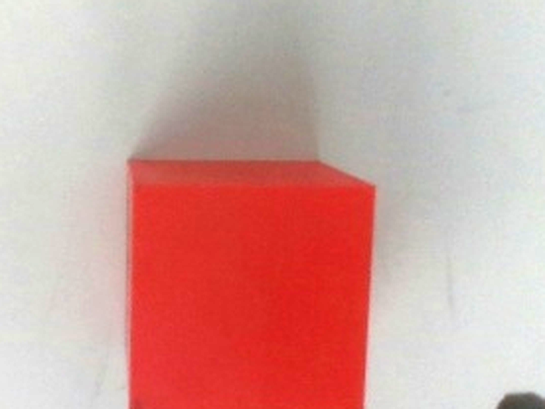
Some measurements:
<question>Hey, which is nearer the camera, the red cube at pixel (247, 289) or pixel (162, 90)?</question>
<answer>The red cube at pixel (247, 289)</answer>
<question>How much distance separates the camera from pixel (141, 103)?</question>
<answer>Approximately 21.8 centimetres</answer>
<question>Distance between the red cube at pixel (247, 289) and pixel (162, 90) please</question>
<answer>Approximately 7.0 centimetres</answer>
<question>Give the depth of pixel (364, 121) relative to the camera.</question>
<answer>Approximately 23.0 centimetres</answer>
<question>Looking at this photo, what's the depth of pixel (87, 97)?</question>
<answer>Approximately 21.6 centimetres</answer>
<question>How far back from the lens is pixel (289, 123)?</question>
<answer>Approximately 22.6 centimetres</answer>
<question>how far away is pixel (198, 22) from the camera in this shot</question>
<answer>Approximately 21.9 centimetres</answer>
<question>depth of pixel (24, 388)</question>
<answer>Approximately 22.4 centimetres</answer>
